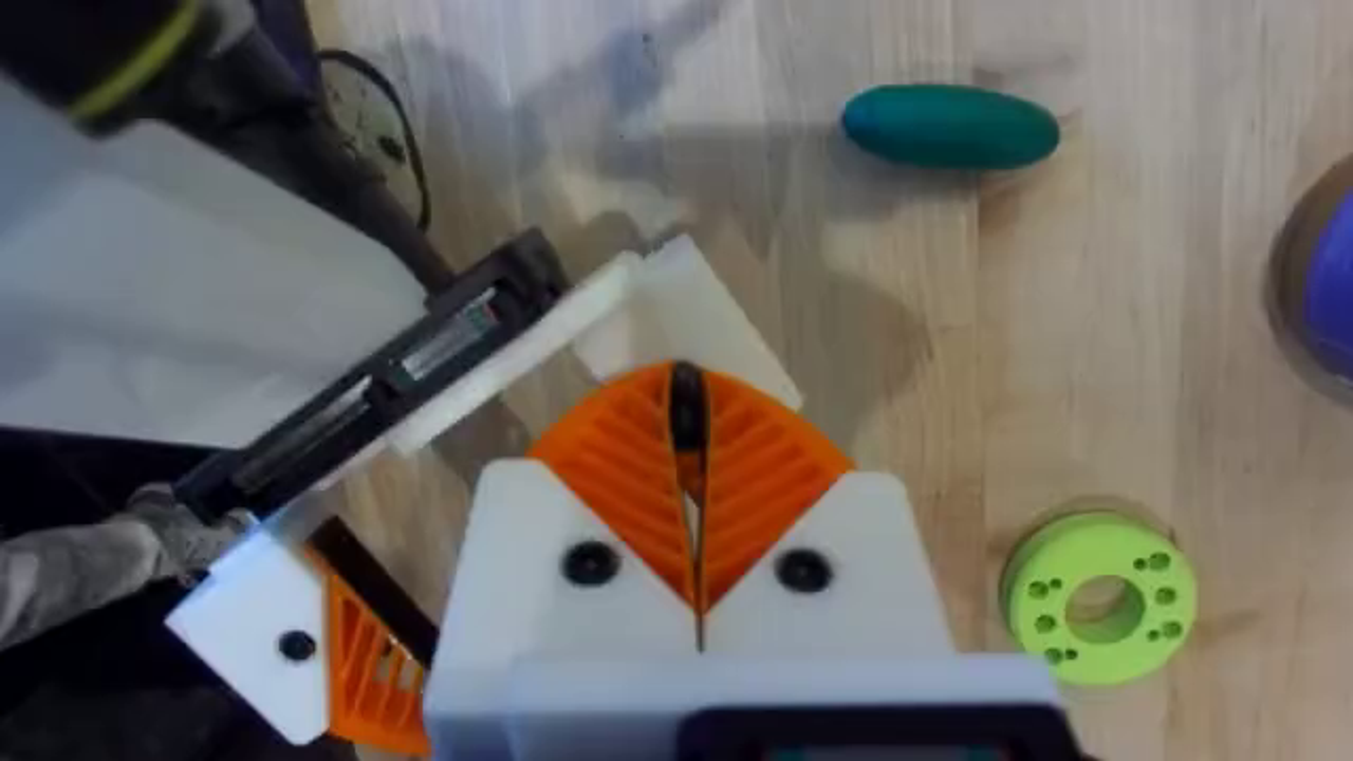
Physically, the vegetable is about 4 inches in length.
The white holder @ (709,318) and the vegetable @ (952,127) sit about 7 inches from each other.
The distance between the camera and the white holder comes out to 8 inches.
